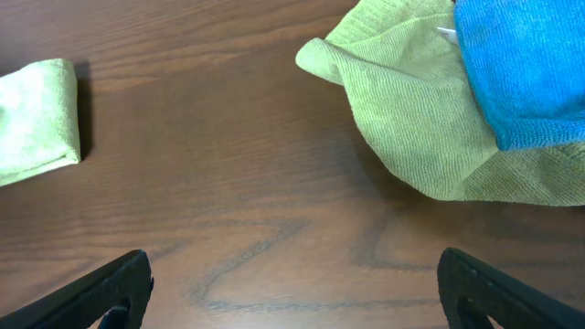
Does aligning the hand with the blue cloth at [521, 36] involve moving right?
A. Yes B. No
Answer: A. Yes
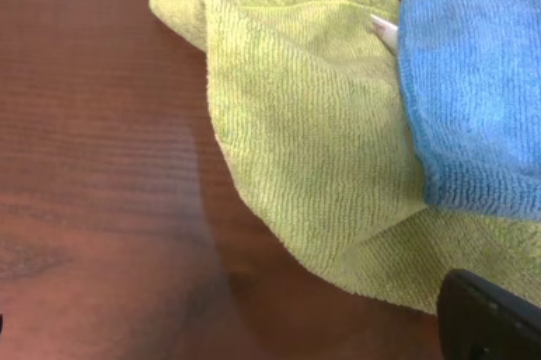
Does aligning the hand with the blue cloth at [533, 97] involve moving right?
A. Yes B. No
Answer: A. Yes
